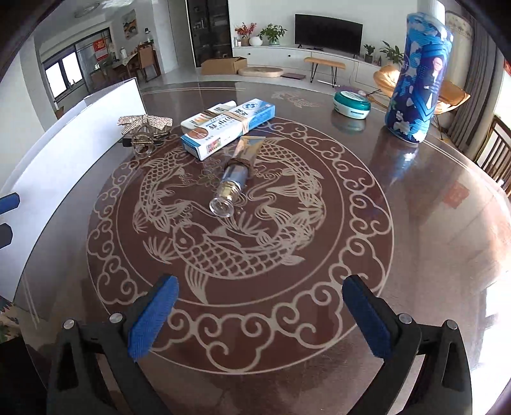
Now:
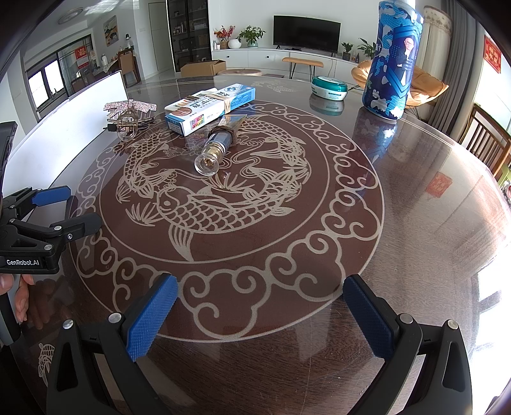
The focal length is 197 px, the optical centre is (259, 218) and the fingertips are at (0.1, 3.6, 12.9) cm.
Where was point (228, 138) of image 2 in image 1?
[244, 172]
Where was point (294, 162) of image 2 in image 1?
[310, 201]
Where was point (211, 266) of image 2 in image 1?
[223, 310]
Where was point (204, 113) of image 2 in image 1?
[221, 137]
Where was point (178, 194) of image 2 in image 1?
[193, 232]
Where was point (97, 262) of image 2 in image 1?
[117, 291]
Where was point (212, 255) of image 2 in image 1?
[225, 300]
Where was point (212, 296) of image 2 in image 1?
[223, 336]
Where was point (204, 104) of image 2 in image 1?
[221, 125]
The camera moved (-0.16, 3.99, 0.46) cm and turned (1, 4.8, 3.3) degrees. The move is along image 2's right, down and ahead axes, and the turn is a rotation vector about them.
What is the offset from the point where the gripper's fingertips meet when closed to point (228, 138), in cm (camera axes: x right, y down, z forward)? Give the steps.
Match in image 1: (244, 172)
Lens distortion: too large to triangulate
Depth by eye ≈ 18.0 cm
Right of the camera ≈ -3.0 cm
Down from the camera ≈ -7.9 cm
From the fingertips = (right, down, depth) − fingertips = (-3.0, -7.9, 18.0) − (0.1, 3.6, 12.9) = (-3.1, -11.5, 5.1) cm
Between the fingers? no
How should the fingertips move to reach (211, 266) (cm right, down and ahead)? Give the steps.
Match in image 1: (223, 310)
Lens distortion: too large to triangulate
Depth by eye ≈ 12.2 cm
Right of the camera ≈ -3.1 cm
Down from the camera ≈ 3.1 cm
From the fingertips = (right, down, depth) − fingertips = (-3.1, 3.1, 12.2) − (0.1, 3.6, 12.9) = (-3.2, -0.5, -0.7) cm
Between the fingers? maybe
